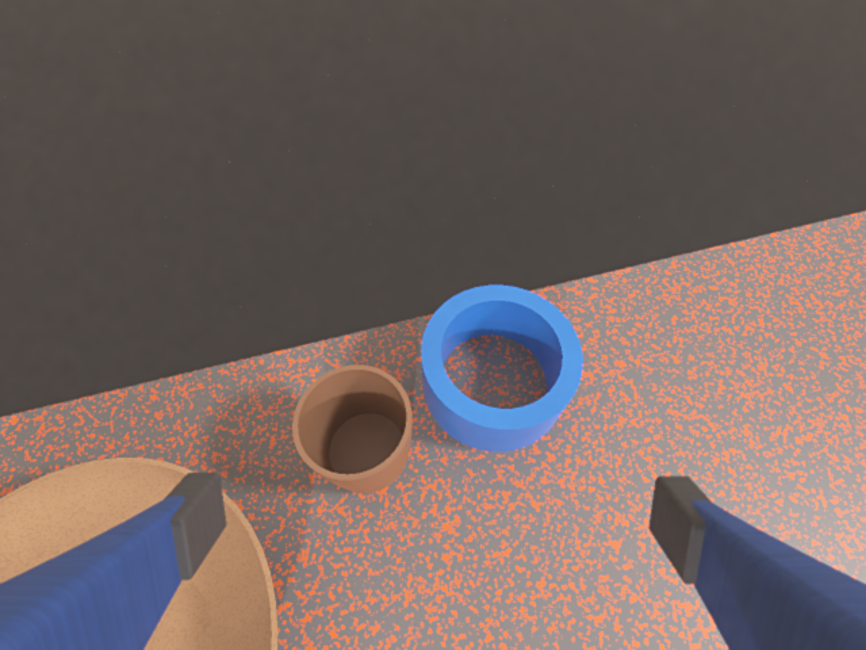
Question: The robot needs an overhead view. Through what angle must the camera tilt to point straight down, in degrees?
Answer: About 30 degrees.

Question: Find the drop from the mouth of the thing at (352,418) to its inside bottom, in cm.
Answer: About 6.1 cm.

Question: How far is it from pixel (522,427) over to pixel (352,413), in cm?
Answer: About 11.6 cm.

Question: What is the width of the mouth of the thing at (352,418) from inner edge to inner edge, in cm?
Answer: About 5.9 cm.

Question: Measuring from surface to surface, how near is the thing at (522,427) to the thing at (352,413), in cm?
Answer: About 1.8 cm.

